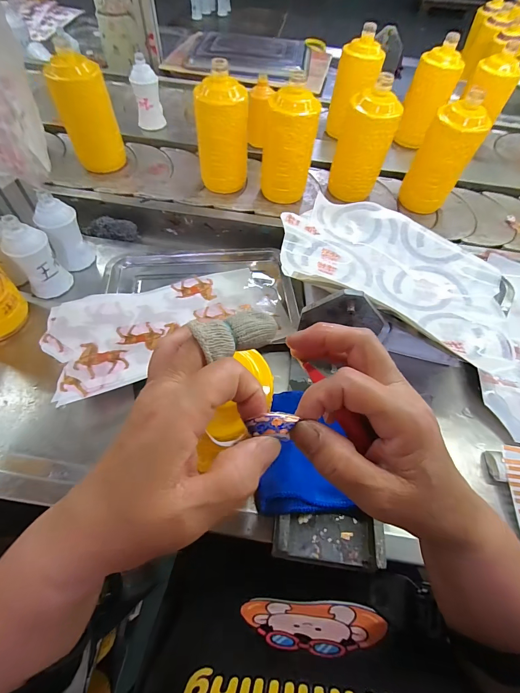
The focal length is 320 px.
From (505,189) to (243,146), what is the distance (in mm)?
560

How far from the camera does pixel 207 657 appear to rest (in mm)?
226

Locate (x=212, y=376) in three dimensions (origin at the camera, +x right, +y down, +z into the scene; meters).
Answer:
(-0.025, 0.015, 0.164)

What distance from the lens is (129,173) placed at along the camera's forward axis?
24.92 inches

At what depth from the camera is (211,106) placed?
19.53 inches

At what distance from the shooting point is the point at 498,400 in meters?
0.417

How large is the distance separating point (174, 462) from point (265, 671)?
17.9 cm

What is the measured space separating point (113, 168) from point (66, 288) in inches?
11.48

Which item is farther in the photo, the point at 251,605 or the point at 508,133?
the point at 508,133

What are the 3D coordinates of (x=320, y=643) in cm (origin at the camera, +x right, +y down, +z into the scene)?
(4.6, 22.5, 24.1)

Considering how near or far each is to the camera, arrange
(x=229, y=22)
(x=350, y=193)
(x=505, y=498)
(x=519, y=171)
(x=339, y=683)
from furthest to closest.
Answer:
(x=229, y=22)
(x=519, y=171)
(x=350, y=193)
(x=505, y=498)
(x=339, y=683)

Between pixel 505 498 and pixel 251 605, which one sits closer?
pixel 251 605

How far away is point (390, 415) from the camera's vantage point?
162 millimetres

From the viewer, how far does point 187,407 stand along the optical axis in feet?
0.494

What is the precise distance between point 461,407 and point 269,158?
501 mm

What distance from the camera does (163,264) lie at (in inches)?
20.98

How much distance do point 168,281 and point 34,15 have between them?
49.04 inches

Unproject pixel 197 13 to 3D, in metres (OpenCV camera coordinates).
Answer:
(-0.342, -1.835, 1.753)

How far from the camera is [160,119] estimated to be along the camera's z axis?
2.267ft

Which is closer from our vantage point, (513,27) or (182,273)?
(182,273)

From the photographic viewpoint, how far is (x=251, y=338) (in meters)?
0.195

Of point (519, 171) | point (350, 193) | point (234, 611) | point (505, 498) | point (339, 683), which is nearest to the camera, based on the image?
point (339, 683)

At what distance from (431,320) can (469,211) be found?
36.5 centimetres
